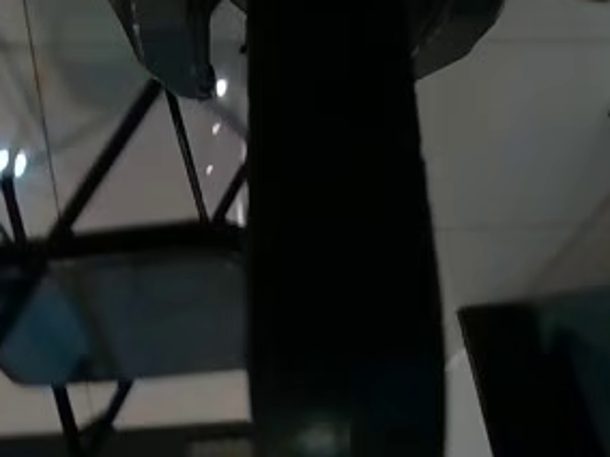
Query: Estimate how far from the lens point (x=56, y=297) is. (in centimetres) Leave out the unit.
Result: 88.3
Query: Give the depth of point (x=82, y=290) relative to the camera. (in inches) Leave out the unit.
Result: 34.4
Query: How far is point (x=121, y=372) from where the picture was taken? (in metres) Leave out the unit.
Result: 1.078
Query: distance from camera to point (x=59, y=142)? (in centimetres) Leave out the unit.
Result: 121.9
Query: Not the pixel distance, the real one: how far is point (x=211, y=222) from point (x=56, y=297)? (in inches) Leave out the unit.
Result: 7.3
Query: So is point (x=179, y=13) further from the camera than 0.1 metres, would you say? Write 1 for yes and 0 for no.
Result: 0
